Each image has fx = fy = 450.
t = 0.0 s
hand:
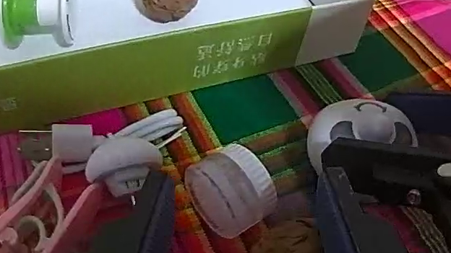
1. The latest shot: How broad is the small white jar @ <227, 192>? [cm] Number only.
2.5
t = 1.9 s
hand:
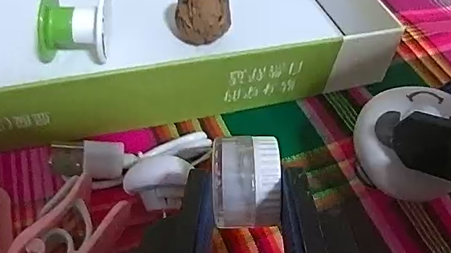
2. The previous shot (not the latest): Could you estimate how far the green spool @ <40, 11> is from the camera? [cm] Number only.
17.9
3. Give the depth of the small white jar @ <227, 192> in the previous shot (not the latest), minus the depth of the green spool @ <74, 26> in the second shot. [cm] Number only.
-5.9
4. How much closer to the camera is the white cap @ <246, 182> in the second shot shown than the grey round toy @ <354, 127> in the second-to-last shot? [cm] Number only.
4.0
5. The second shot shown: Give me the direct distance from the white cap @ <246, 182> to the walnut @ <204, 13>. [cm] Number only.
11.3
